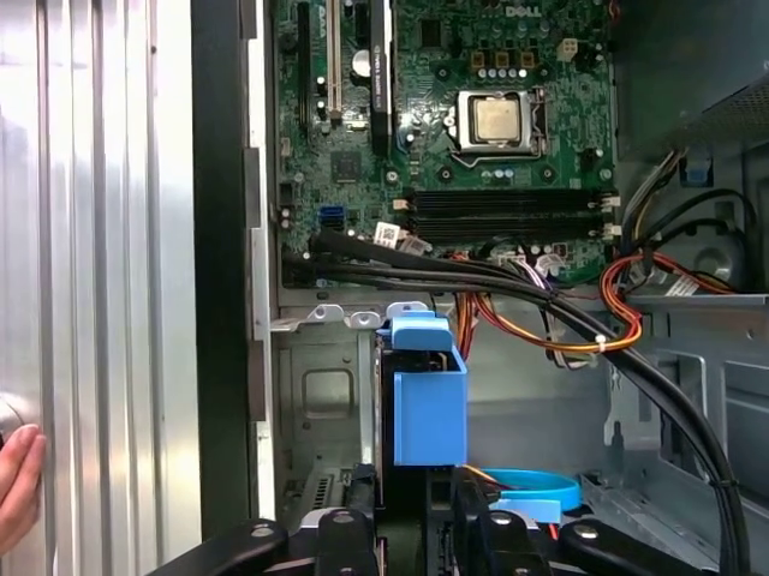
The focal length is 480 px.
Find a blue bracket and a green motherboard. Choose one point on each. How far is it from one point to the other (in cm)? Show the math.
Blue bracket: at (430, 399), depth ≈ 12.6 cm
Green motherboard: at (487, 143), depth ≈ 33.9 cm
Gap across the image ≈ 14.9 cm
Depth gap = 33.9 - 12.6 = 21.3 cm
Distance = sqrt(gap across the image^2 + depth gap^2) = sqrt(14.9^2 + 21.3^2) = 26.0 cm
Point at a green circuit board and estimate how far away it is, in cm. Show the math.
Position in the image: (454, 45)
Opposite edges: (279, 126), (611, 124)
Apparent size = sqrt((611 - 279)^2 + (126 - 124)^2) = 332 px
Actual size ≈ 24.2 cm
Depth = focal length * actual size / apparent size = 480 * 24.2 / 332 = 35.0 cm
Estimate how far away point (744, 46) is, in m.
0.235
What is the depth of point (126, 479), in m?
0.346
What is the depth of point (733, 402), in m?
0.239
